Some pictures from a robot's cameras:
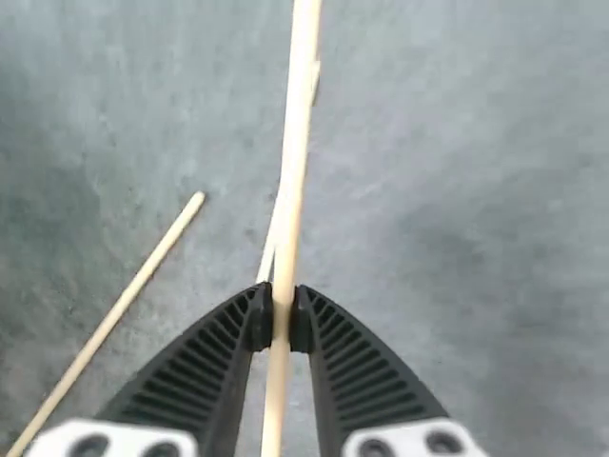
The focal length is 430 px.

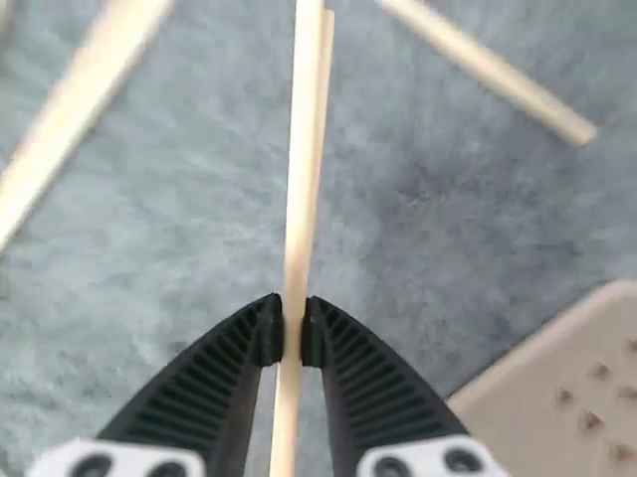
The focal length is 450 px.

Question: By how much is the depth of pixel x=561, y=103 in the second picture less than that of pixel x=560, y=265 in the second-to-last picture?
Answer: 1.7 inches.

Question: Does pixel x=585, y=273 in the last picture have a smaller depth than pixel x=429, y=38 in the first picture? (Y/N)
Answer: Y.

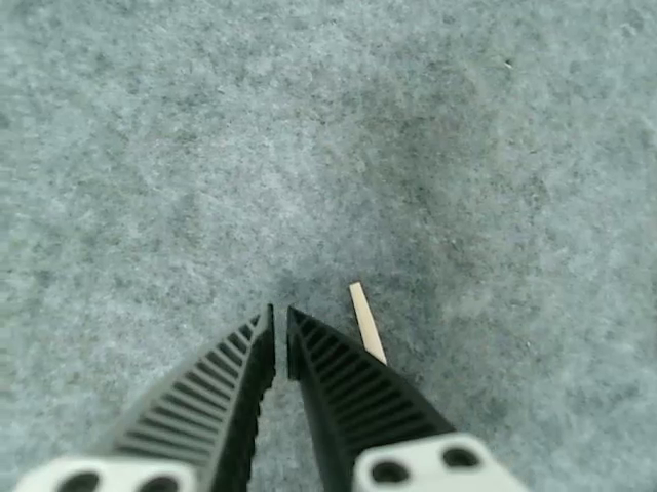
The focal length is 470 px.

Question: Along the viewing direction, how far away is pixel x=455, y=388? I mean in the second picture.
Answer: 9.2 inches.

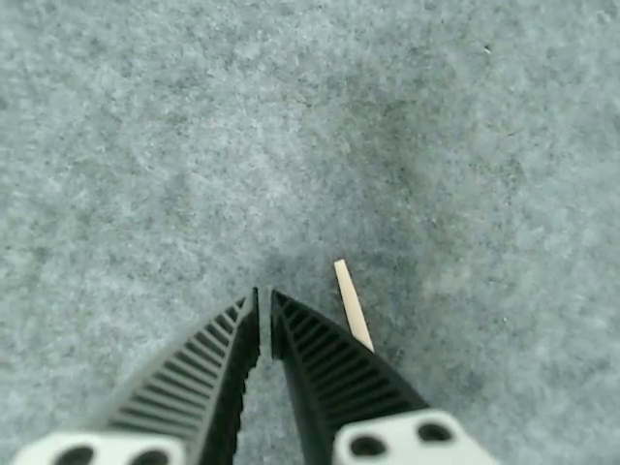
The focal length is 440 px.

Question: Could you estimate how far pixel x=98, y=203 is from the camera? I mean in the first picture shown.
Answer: 9.9 inches.

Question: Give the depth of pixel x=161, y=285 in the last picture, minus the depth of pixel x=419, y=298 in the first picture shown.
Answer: -3.0 inches.

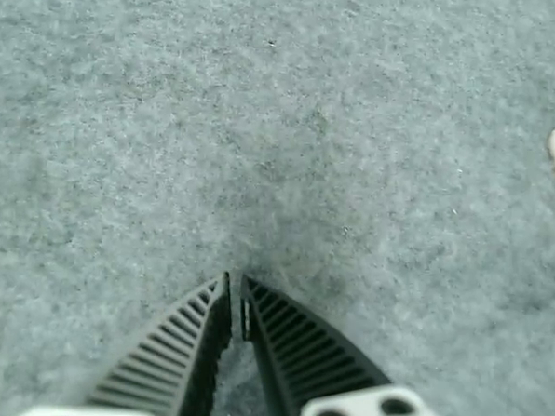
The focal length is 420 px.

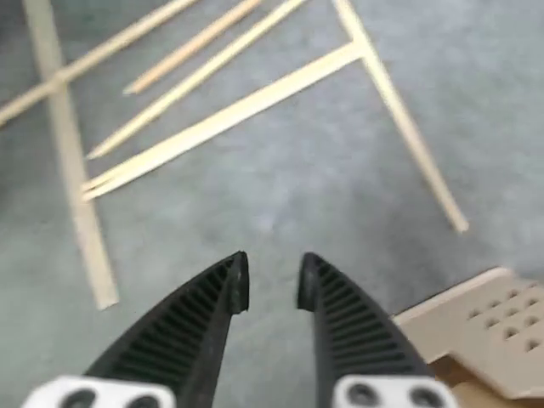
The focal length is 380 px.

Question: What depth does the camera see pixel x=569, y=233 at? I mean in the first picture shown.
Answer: 9.8 inches.

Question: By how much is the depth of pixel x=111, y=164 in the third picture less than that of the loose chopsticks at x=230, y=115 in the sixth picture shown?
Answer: 2.9 inches.

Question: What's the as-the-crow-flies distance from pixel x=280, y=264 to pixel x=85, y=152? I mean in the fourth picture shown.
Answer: 3.4 inches.

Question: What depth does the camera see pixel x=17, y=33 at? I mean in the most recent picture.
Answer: 9.1 inches.

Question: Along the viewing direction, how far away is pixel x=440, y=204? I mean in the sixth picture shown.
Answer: 11.5 inches.

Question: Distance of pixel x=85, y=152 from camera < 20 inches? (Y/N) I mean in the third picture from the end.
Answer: Y.

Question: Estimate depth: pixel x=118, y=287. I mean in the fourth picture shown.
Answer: 6.6 inches.

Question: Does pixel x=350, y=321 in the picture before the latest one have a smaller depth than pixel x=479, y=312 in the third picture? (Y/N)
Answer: Y.

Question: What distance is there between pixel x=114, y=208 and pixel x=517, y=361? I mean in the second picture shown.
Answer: 8.2 inches.

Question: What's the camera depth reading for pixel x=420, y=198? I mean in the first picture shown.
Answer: 9.8 inches.

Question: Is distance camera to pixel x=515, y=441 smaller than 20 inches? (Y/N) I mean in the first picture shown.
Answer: Y.

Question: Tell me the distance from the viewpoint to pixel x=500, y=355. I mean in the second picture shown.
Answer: 9.1 inches.

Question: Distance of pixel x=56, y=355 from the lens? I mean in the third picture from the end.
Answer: 6.5 inches.

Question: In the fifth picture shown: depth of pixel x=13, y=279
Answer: 5.2 inches.

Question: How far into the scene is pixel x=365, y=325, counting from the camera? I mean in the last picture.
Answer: 3.8 inches.

